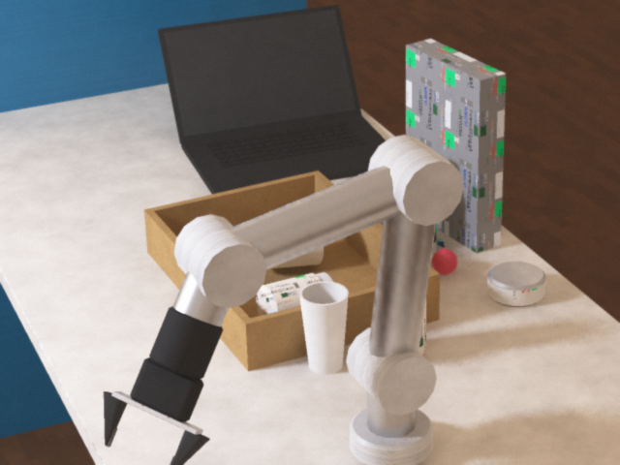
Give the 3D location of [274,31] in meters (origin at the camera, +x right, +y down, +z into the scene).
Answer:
(-0.065, -0.370, 2.940)

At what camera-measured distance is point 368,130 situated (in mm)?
2891

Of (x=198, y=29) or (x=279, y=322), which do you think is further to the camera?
(x=198, y=29)

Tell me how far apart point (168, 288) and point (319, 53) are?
0.725 m

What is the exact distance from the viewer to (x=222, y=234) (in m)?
1.824

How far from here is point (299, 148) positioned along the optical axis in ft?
9.263

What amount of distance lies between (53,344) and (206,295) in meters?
0.527

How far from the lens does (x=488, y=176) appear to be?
2.431m

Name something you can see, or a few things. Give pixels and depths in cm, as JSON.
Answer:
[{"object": "laptop", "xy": [266, 98], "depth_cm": 291.7}, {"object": "can", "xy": [516, 284], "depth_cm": 231.5}]

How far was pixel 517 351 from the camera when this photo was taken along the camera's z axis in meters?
2.217

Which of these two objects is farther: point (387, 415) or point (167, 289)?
point (167, 289)

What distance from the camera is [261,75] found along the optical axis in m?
2.921

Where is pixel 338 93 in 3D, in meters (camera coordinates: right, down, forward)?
(0.053, -0.257, 2.953)

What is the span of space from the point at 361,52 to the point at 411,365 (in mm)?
3484

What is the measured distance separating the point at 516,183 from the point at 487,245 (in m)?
1.923

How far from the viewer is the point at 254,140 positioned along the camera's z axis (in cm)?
285.9

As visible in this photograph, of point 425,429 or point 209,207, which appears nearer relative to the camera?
point 425,429

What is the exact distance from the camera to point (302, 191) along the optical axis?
2.579 m
